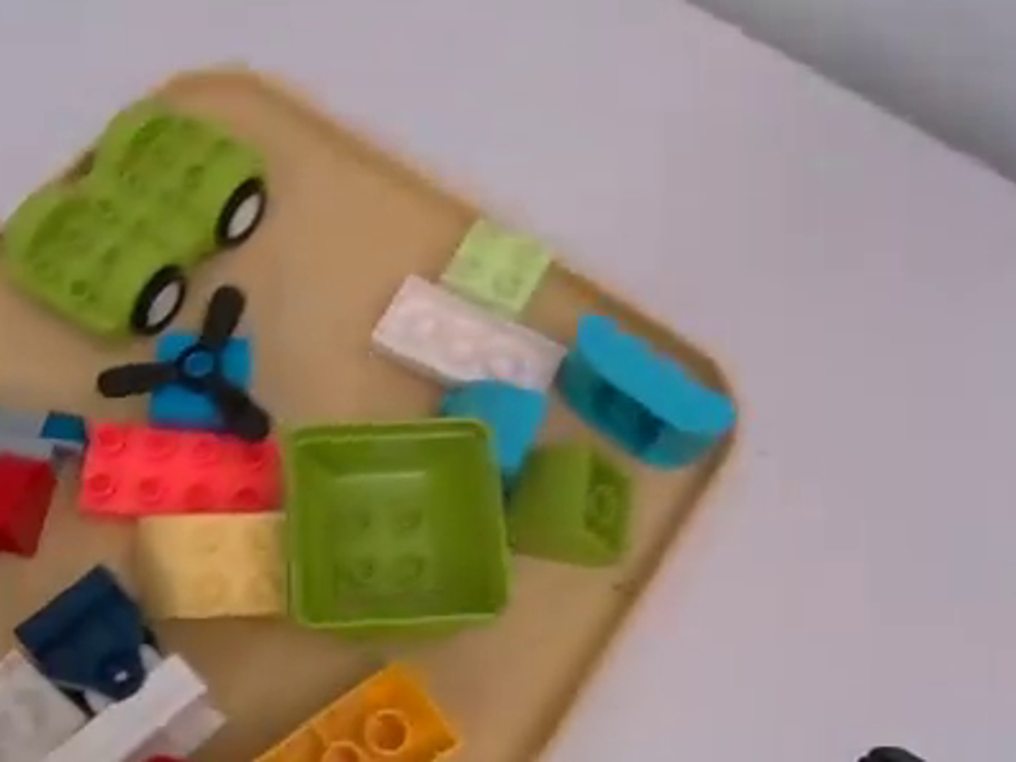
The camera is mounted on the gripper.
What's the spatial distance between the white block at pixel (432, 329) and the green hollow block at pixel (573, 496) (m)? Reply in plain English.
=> distance from the white block at pixel (432, 329) to the green hollow block at pixel (573, 496) is roughly 0.09 metres
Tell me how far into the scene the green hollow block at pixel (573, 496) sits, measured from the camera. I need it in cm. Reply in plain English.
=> The green hollow block at pixel (573, 496) lies at roughly 33 centimetres from the camera.
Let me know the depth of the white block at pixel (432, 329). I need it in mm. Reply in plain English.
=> Relative to the camera, the white block at pixel (432, 329) sits at a depth of 371 millimetres.
